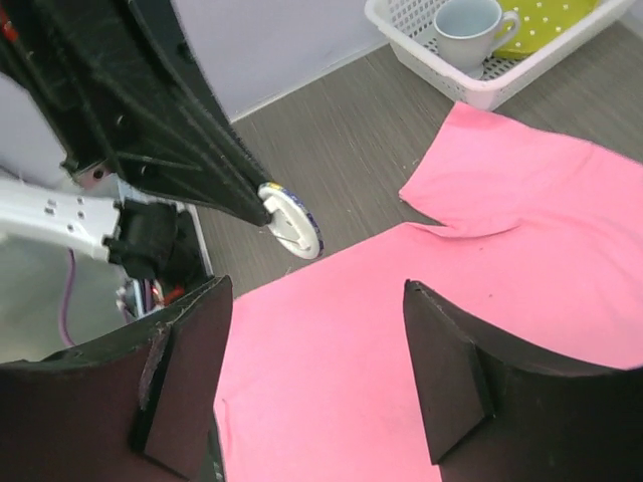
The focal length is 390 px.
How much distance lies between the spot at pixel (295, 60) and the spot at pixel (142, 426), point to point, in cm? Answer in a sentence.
A string stretched from the spot at pixel (295, 60) to the spot at pixel (142, 426) would measure 74.1 centimeters.

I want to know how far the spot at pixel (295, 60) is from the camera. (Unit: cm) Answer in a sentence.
The spot at pixel (295, 60) sits 72.1 centimeters from the camera.

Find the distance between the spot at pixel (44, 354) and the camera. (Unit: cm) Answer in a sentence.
Along the camera's viewing axis, the spot at pixel (44, 354) is 59.1 centimeters out.

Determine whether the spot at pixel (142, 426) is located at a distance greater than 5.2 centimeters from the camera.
Yes

